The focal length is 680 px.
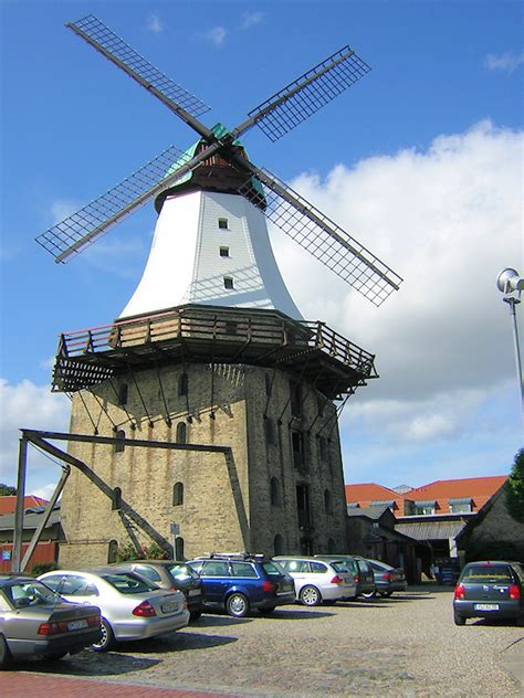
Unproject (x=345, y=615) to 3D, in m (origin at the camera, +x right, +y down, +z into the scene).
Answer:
(2.16, 6.92, 17.66)

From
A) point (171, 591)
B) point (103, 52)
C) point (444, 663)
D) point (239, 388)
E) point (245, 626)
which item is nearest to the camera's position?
point (444, 663)

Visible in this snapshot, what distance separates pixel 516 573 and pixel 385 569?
9642 millimetres

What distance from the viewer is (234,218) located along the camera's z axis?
35062 mm

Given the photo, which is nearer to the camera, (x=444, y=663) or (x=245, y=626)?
(x=444, y=663)

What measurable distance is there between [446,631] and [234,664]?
576cm

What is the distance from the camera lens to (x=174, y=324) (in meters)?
29.3

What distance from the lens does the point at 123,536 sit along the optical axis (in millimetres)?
29000

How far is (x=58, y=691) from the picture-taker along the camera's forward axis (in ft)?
28.7

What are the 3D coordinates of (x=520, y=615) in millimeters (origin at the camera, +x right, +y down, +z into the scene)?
(5534, 5723, 14602)

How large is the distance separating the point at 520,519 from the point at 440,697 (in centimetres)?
2945

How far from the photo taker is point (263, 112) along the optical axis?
3681 cm

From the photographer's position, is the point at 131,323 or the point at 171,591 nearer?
the point at 171,591

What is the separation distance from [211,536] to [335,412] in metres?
11.1

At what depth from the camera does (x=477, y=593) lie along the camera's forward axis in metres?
14.9

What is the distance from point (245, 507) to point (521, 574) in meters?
13.6

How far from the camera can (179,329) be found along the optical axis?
2828cm

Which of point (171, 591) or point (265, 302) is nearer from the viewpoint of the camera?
point (171, 591)

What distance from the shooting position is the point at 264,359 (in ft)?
100

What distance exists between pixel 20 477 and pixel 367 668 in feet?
52.6

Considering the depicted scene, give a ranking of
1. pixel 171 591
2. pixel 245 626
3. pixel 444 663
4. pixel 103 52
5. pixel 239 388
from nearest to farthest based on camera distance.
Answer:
pixel 444 663, pixel 171 591, pixel 245 626, pixel 239 388, pixel 103 52

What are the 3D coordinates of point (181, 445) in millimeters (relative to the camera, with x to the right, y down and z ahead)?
(-3148, 3799, 26750)

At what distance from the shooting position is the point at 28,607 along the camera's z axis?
1013cm
